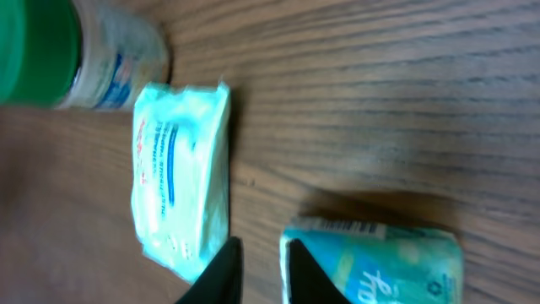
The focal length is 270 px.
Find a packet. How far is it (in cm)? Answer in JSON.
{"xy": [180, 118], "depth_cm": 15.6}
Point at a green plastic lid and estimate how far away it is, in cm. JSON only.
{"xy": [40, 29], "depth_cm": 12.2}
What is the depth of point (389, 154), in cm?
13.0
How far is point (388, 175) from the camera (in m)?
0.13
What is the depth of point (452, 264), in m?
0.10
